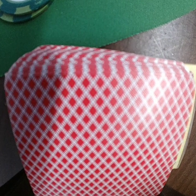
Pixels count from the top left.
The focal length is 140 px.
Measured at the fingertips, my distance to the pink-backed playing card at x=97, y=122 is 68 millimeters.
